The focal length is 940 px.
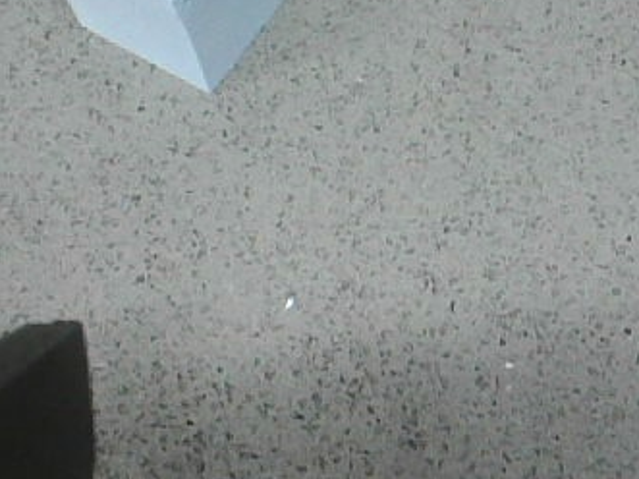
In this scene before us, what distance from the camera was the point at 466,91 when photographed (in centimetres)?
34.2

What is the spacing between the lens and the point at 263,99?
0.349 m

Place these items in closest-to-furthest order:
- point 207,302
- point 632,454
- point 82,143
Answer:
1. point 632,454
2. point 207,302
3. point 82,143

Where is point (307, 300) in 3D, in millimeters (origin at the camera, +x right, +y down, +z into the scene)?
(-4, 20, 317)

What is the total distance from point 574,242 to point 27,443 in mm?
252

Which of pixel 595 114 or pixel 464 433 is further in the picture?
pixel 595 114

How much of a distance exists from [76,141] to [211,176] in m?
0.051

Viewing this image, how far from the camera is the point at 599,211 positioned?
0.319 metres

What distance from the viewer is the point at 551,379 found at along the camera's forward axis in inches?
11.78

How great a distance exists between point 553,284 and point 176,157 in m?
0.139

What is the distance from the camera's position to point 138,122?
34.9 cm

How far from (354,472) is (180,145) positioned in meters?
0.130

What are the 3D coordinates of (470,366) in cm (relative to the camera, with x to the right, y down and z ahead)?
(4.8, 4.0, 30.3)

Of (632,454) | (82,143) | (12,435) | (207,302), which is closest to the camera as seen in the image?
(12,435)

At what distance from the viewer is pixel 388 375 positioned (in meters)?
0.305

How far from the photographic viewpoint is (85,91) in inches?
14.04

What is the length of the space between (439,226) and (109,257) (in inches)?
4.38

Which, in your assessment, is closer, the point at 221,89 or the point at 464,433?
the point at 464,433

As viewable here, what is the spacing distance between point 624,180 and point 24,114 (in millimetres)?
216

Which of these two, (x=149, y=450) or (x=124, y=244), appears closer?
(x=149, y=450)

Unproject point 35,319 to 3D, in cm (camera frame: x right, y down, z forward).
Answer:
(-9.1, 2.5, 32.4)

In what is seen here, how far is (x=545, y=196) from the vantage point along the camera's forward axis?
323mm

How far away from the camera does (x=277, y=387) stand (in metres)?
0.307
